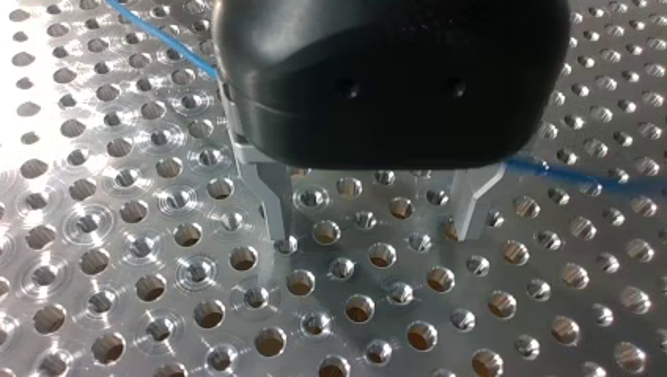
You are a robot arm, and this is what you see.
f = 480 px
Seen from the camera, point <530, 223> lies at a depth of 17.1 cm.
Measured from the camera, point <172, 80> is 19.5 cm away.
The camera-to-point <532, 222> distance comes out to 17.1 cm.
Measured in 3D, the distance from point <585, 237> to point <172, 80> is 16.9 cm.
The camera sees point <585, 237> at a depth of 17.1 cm.
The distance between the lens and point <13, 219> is 15.7 cm.
